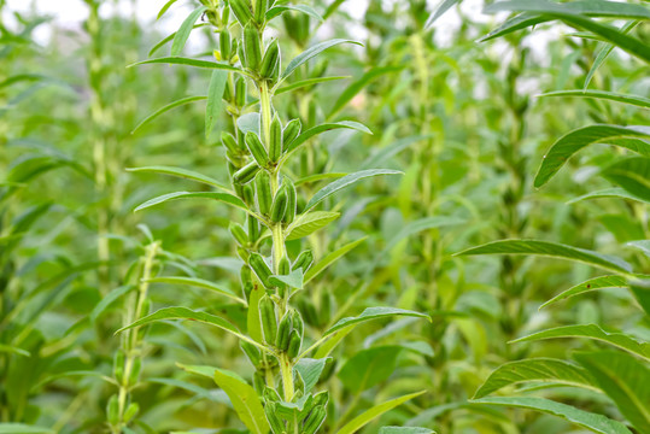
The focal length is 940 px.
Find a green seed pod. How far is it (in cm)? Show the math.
Position in the image: (268, 320)
Edges: (264, 295), (271, 344)
Size in the image = sqrt((271 - 264)^2 + (344 - 295)^2) = 49 px
Actual size: about 2.7 cm
Depth = focal length * actual size / size in the image = 940 * 2.7 / 49 = 51.8 cm
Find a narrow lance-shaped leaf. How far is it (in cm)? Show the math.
Position in the image: (550, 252)
Edges: (456, 253), (631, 265)
Size in the image = sqrt((631 - 456)^2 + (265 - 253)^2) = 175 px
Actual size: about 9.2 cm
Depth = focal length * actual size / size in the image = 940 * 9.2 / 175 = 49.4 cm
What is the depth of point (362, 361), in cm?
68.2
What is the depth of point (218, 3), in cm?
57.6
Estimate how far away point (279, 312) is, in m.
0.540
